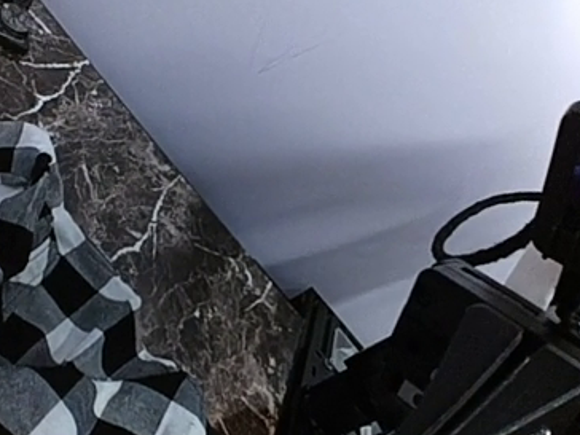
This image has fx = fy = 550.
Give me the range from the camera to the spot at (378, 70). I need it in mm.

623

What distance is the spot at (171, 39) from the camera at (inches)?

25.4

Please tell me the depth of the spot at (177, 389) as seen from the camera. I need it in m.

0.368

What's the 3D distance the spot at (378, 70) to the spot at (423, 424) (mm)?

548

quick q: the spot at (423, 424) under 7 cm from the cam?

no

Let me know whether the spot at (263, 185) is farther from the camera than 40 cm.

yes

